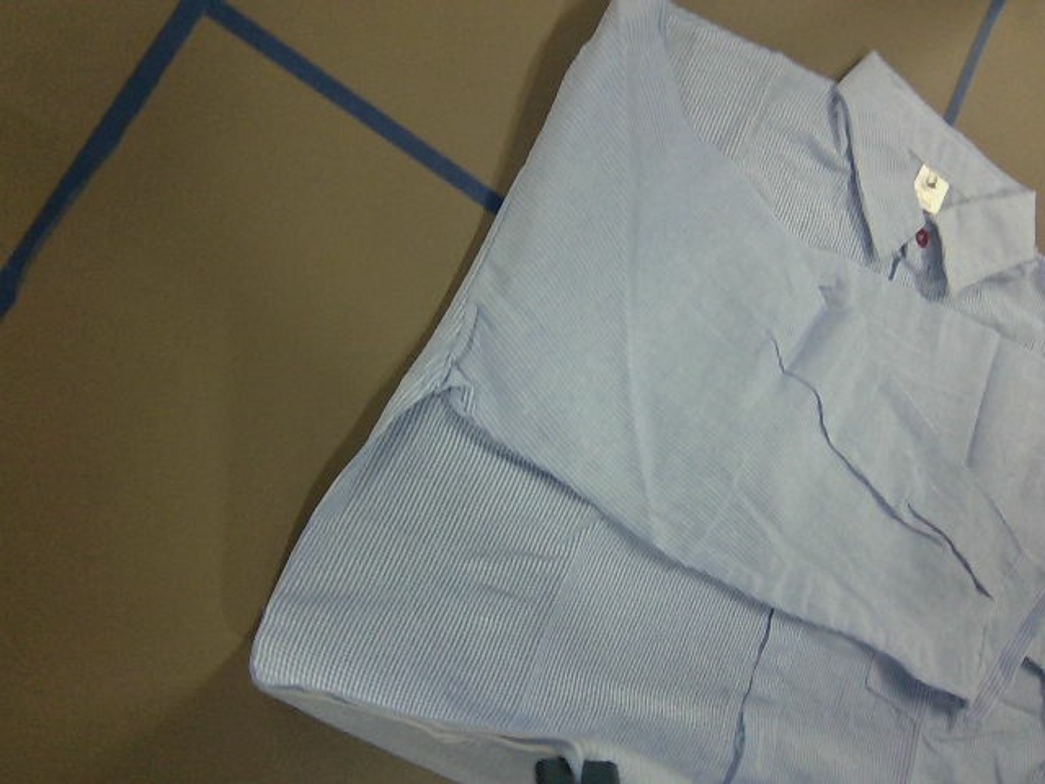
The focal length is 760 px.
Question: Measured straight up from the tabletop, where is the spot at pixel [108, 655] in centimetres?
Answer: 0.0 centimeters.

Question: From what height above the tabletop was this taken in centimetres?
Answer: 35.1 centimeters.

